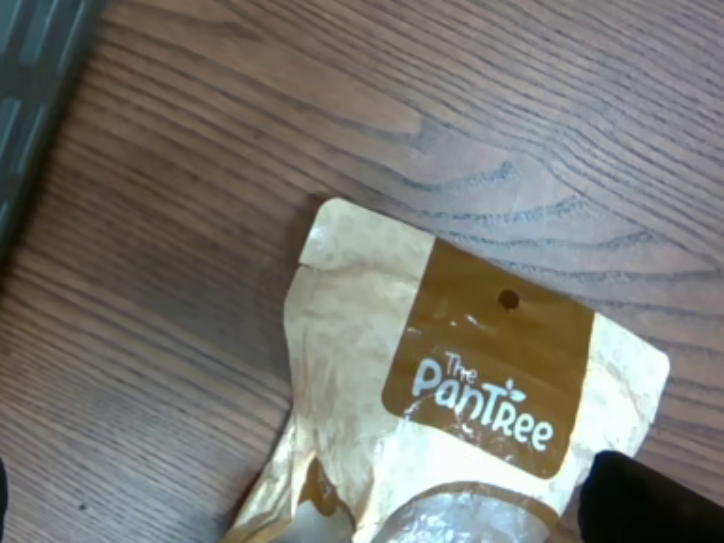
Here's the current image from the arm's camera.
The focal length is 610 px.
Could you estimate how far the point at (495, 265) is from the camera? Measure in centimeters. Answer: Somewhere near 23.7 cm.
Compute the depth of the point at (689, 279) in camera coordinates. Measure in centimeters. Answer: It's about 26.0 cm away.
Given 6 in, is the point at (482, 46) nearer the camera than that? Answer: no
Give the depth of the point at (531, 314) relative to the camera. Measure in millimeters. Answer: That's 233 mm.
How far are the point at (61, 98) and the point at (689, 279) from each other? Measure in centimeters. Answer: Roughly 25.1 cm.
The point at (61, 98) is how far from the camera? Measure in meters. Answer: Its depth is about 0.204 m.
